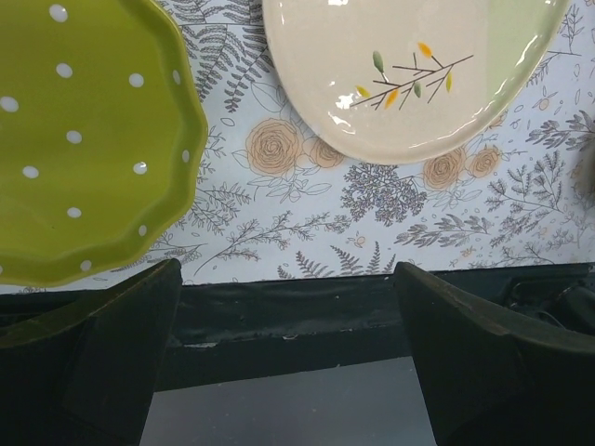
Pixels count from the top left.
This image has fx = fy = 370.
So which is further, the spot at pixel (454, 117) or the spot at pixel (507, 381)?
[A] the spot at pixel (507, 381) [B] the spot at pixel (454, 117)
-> [B]
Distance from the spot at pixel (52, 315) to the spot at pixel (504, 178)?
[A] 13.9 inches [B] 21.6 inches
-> [A]
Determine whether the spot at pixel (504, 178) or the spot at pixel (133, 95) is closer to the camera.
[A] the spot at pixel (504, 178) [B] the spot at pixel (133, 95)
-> [B]
